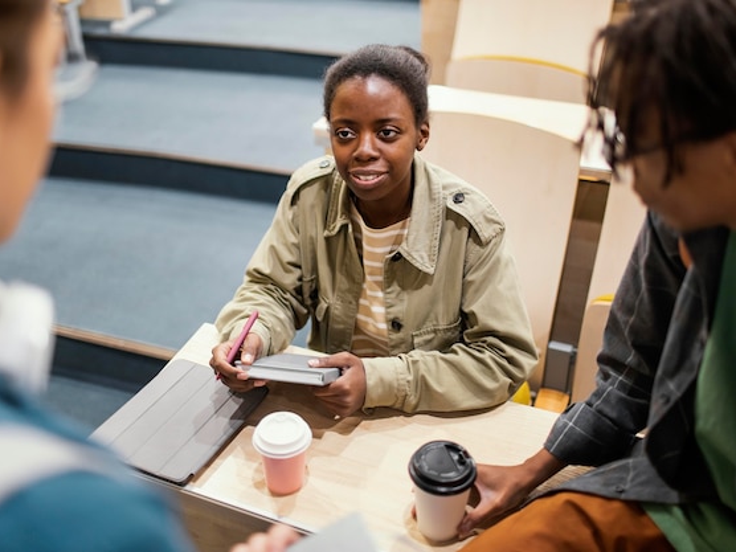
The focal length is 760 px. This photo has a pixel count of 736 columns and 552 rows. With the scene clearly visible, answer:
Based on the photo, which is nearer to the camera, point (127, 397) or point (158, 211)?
point (127, 397)

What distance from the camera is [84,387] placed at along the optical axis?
7.79ft

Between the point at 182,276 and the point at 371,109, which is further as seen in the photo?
the point at 182,276

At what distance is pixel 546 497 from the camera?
3.24ft

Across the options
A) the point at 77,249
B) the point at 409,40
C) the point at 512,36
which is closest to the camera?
the point at 512,36

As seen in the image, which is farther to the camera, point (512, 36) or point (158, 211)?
point (158, 211)

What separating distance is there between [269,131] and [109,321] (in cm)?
108

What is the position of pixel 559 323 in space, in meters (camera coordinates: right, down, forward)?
(0.49, 0.12, 1.94)

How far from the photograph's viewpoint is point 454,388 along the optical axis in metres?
1.17

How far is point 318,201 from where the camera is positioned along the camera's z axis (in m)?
1.34

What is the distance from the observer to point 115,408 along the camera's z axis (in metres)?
2.28

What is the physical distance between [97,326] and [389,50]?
150 cm

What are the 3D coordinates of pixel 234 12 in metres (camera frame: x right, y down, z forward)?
(-0.68, -1.35, 3.86)

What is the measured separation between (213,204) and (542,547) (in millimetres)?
2291

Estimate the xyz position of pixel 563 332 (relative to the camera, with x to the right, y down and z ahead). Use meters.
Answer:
(0.50, 0.15, 1.95)

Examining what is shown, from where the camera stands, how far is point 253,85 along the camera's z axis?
11.4 ft

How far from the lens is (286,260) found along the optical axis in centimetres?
136

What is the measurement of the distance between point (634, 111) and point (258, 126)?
2593 mm

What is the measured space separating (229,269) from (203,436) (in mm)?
1478

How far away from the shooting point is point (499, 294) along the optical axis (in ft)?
4.07

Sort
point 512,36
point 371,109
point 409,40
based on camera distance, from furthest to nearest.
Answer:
point 409,40, point 512,36, point 371,109

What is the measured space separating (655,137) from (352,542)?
446 millimetres

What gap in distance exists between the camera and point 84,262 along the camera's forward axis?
261cm
